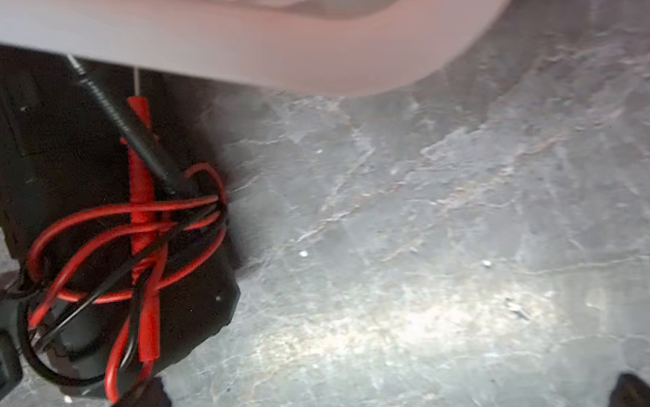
### camera to pixel (147, 362) distance pls
169 mm or so.

### Tell me the distance between pixel (364, 306) and pixel (348, 300).
My estimate is 7 mm.

### what depth is pixel (194, 323) at
Its depth is about 185 mm.

### depth from camera for pixel (364, 306)
It's about 214 mm away.

### Q: distance between pixel (447, 273) and pixel (147, 362)?
I get 119 mm.

